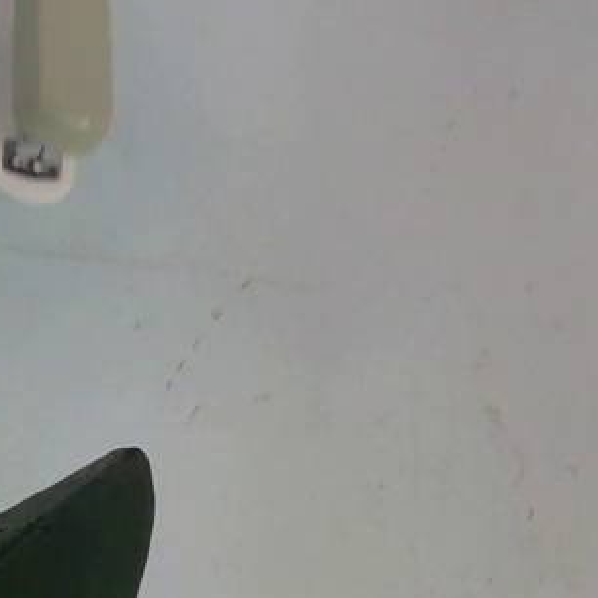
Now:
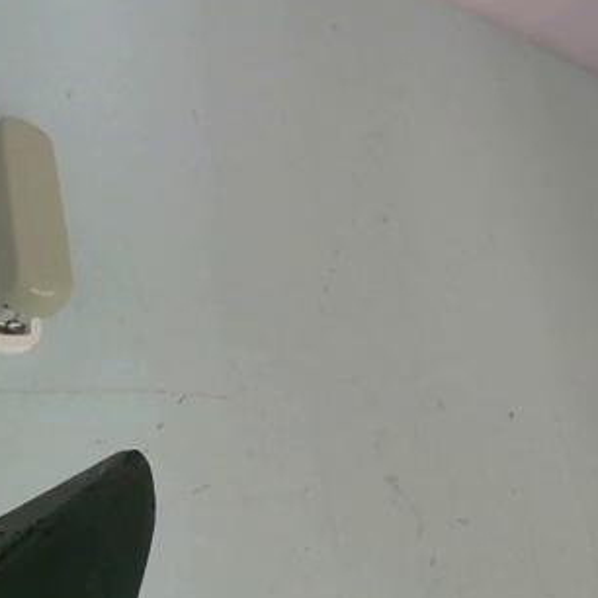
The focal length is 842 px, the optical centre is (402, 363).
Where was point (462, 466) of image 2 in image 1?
[576, 403]
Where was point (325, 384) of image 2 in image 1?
[422, 285]
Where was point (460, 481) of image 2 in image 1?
[572, 421]
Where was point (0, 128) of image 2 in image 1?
out of view
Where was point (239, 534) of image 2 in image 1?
[301, 459]
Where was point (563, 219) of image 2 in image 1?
out of view
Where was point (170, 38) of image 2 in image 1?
out of view
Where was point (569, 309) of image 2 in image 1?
out of view
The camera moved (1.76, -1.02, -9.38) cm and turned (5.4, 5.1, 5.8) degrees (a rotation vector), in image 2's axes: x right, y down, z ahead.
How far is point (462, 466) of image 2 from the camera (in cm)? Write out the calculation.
Same point in image 1: (576, 403)
Lens distortion: small
With the camera's turn undone = (576, 403) rotated by (-5.4, -5.1, -5.8) degrees = (507, 468)
Shift in x = 507 − 462 = 45 px
Pixels from centre = 507 − 402 = 105 px
Depth = (focal length × move right − pixels from centre × move ahead) / shift = (842 × 1.76 − 105 × (-9.38)) / 45 = (1481.92 − (-984.9)) / 45 = 2466.82 / 45 = 54.8 cm
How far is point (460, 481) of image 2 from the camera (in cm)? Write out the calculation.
Same point in image 1: (572, 421)
Lens distortion: small
With the camera's turn undone = (572, 421) rotated by (-5.4, -5.1, -5.8) degrees = (505, 486)
Shift in x = 505 − 460 = 45 px
Pixels from centre = 505 − 402 = 103 px
Depth = (focal length × move right − pixels from centre × move ahead) / shift = (842 × 1.76 − 103 × (-9.38)) / 45 = (1481.92 − (-966.14)) / 45 = 2448.06 / 45 = 54.4 cm
